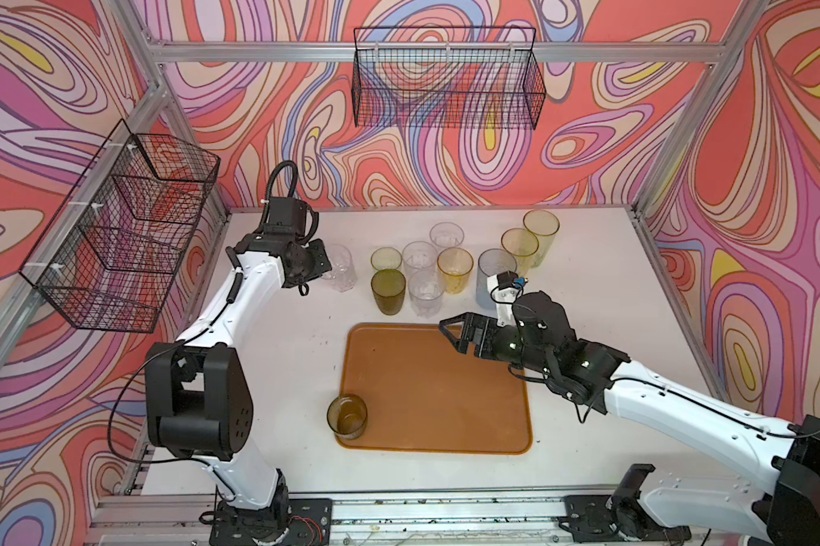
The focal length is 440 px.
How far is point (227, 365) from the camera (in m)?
0.454
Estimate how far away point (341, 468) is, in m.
0.826
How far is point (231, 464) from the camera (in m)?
0.508
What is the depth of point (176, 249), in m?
0.726
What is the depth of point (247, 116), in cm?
104.3
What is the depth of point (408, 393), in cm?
89.5
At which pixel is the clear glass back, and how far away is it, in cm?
(444, 235), 112.5 cm
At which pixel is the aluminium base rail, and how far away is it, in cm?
(160, 523), 76.7 cm
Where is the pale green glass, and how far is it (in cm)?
(382, 258), 103.8 cm
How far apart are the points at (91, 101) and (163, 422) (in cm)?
61.3
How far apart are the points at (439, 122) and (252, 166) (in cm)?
50.2
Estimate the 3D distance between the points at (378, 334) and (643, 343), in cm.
59.4
